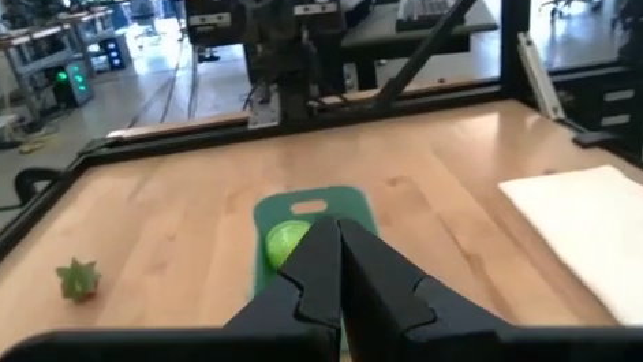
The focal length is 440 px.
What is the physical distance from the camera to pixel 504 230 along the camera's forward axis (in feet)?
1.397

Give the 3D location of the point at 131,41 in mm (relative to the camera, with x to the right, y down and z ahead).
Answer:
(-2034, -1490, 4565)

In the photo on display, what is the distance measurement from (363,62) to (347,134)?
1.520 feet

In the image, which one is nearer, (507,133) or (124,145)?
(507,133)

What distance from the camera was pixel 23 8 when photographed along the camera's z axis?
407.4 cm

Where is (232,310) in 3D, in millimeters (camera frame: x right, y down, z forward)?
(-75, 109, 373)

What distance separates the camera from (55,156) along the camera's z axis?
3.286m

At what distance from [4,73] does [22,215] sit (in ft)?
14.443

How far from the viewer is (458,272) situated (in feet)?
1.250

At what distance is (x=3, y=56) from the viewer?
3.884 m

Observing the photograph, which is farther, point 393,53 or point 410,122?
point 393,53

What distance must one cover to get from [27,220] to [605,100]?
0.904 metres

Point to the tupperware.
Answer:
(305, 204)

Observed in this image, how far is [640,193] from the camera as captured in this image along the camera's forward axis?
43.4 centimetres

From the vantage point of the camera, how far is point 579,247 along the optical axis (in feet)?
1.243

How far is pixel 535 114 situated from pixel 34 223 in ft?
2.364

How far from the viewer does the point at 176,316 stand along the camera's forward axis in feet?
1.227

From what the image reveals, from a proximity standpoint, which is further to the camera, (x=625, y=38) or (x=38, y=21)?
(x=38, y=21)
